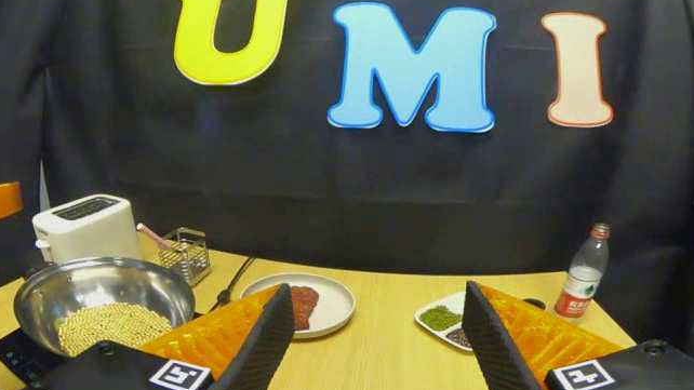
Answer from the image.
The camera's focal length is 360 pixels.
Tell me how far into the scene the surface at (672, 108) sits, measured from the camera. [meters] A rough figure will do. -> 0.55
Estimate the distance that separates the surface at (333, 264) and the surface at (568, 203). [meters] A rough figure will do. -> 0.58
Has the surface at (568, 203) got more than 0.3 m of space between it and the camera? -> yes
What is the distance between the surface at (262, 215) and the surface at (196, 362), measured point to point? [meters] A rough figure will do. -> 0.74
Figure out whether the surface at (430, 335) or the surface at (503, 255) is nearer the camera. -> surface at (430, 335)
